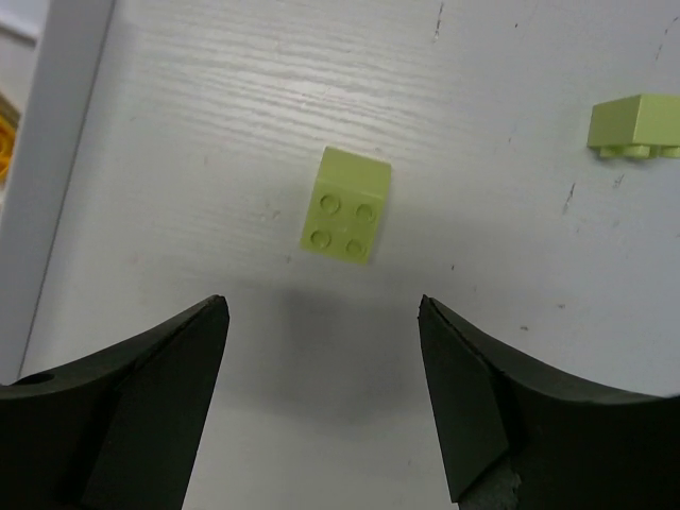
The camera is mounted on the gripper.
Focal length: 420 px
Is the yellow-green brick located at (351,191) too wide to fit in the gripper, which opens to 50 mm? No.
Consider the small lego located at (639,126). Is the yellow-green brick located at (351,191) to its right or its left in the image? Left.
